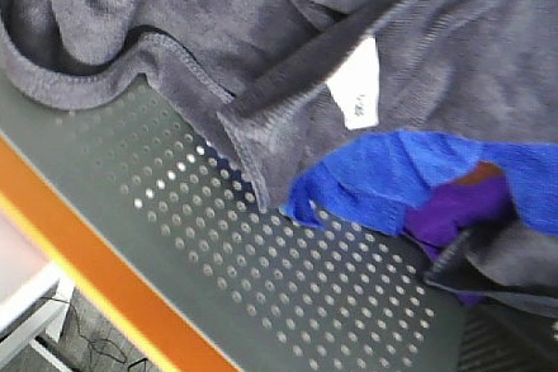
[request] The white label: which way does the purple cloth seen at (x=455, y=210) have to move to get there, right or left? Answer in JSON.
[reply] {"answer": "left"}
[request] What's the sideways direction that gets the gripper clear of the blue cloth seen at (x=405, y=172)? Answer in JSON.
[reply] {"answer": "left"}
[request] Does a forward translation of 3 in leave the gripper's fingertips short of the point level with the white label? Answer in JSON.
[reply] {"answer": true}
